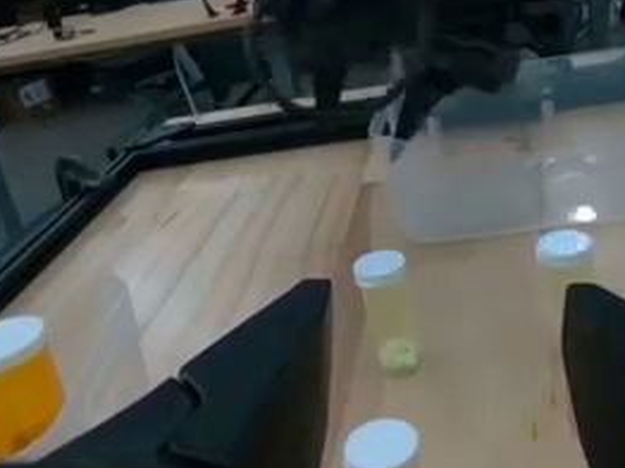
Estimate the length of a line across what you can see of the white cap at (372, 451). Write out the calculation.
Real span ≈ 2.5 cm
Edges: (344, 451), (416, 451)
Apparent span = 416 − 344 = 72 px
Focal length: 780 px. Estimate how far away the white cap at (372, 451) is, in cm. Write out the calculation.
Depth = focal length × real span / apparent span = 780 × 2.5 / 72 = 27.1 cm
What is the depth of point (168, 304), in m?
0.521
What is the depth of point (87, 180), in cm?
74.2
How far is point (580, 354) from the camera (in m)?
0.100
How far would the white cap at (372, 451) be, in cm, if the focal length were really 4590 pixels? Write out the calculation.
Depth = focal length × real span / apparent span = 4590 × 2.5 / 72 = 159.4 cm
